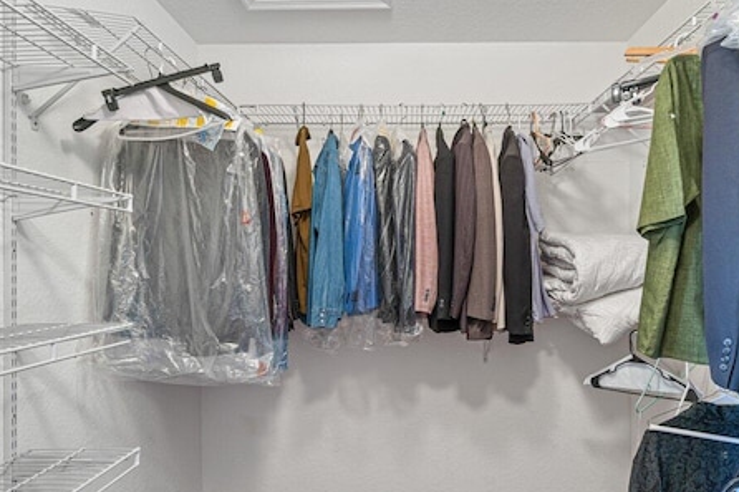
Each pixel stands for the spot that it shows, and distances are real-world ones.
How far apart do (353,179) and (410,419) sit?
1.24m

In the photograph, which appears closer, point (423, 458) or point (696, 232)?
point (696, 232)

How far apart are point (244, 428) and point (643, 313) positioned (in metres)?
2.06

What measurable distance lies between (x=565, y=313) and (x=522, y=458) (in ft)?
2.68

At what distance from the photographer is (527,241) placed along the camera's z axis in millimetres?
1994

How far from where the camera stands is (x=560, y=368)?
8.16ft

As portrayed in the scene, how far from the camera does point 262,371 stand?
5.75ft

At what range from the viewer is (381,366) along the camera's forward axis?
8.33ft

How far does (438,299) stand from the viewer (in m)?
2.02

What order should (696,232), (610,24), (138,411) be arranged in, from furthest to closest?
(610,24) > (138,411) > (696,232)

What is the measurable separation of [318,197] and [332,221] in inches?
4.6

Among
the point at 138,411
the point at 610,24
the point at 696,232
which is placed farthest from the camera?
the point at 610,24

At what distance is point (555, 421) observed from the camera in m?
2.48

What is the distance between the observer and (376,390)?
2543mm

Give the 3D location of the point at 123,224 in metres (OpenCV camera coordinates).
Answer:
(-0.80, -0.07, 1.71)

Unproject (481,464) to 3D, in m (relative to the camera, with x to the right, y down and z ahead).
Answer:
(0.55, 1.07, 2.48)

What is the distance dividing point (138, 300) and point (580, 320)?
1673 mm

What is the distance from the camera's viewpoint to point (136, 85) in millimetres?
1540

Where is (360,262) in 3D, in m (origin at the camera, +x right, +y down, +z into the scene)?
(-0.03, 0.07, 2.04)

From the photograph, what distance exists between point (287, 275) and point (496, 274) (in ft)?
2.65

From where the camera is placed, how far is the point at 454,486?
2.49 m

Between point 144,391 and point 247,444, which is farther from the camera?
point 247,444

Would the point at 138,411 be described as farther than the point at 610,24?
No
